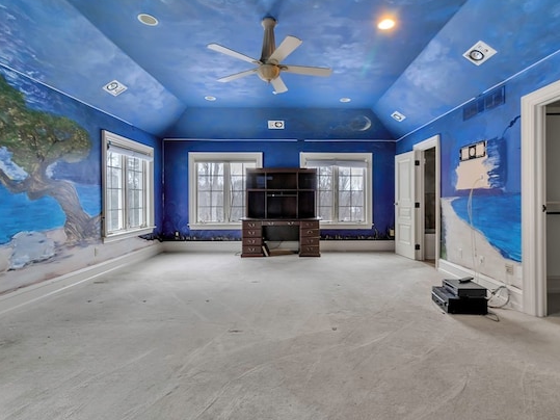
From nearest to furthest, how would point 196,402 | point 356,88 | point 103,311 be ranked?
point 196,402, point 103,311, point 356,88

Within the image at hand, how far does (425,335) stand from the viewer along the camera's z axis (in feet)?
8.13

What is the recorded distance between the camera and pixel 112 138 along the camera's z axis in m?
5.06

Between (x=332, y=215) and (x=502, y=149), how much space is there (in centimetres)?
396

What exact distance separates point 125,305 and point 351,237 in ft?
15.8

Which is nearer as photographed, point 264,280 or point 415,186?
point 264,280

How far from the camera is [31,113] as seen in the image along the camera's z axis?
3.62 m

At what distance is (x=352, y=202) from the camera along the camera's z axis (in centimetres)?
694

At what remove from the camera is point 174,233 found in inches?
274

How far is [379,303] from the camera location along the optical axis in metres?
3.30

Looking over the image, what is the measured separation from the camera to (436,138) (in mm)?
4798

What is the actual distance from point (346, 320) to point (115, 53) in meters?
4.16

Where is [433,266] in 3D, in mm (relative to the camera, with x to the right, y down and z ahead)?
(2685, 986, 5059)

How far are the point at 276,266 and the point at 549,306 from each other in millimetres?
3695

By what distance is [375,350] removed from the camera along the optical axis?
2.24 metres

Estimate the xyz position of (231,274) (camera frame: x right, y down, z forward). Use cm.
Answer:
(-75, 102, 473)

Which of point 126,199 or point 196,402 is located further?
point 126,199

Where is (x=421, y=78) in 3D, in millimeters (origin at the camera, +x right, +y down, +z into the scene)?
(2035, -1883, 4181)

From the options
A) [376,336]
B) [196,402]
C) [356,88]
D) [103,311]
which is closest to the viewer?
[196,402]

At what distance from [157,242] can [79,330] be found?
4021mm

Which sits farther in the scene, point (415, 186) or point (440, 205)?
point (415, 186)

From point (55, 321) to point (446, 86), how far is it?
5.30m

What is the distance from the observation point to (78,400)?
1773 millimetres
